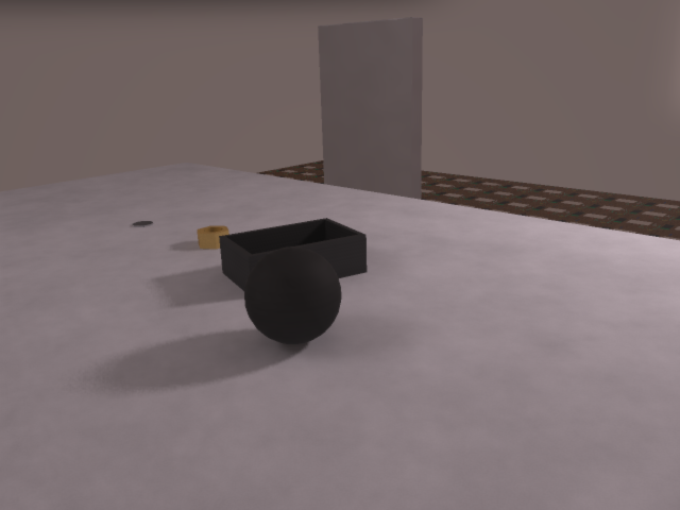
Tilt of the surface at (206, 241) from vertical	0°
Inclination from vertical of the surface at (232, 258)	0°
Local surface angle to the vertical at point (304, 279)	38°
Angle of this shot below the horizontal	18°
